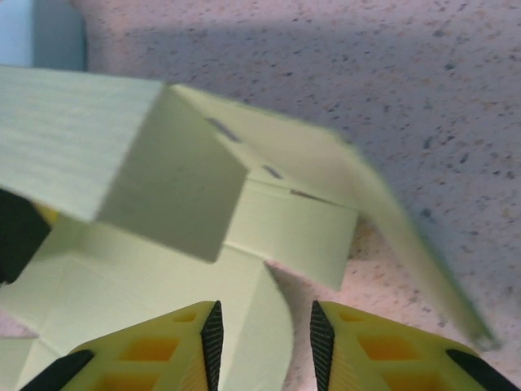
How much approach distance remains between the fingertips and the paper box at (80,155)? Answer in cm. 0.6
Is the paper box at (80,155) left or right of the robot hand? left
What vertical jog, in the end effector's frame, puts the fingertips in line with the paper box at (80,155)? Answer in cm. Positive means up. 4.7
